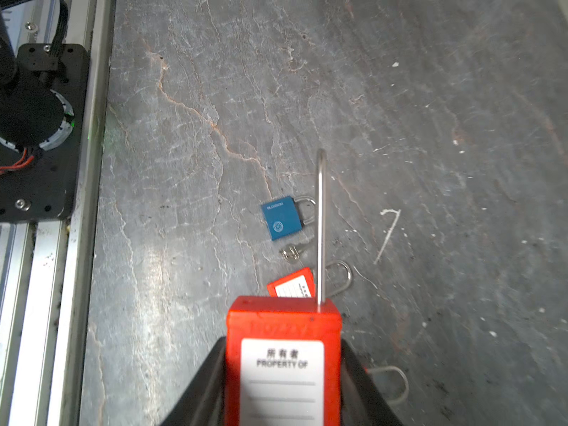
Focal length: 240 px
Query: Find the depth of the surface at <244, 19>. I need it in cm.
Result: 33.0 cm
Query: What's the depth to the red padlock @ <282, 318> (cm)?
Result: 7.8 cm
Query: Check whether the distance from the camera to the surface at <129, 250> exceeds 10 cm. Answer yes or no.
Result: Yes
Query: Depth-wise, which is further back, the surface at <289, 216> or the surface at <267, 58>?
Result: The surface at <267, 58>
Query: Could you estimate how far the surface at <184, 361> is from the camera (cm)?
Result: 22.3 cm
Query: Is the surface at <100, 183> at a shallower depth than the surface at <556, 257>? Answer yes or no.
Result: Yes
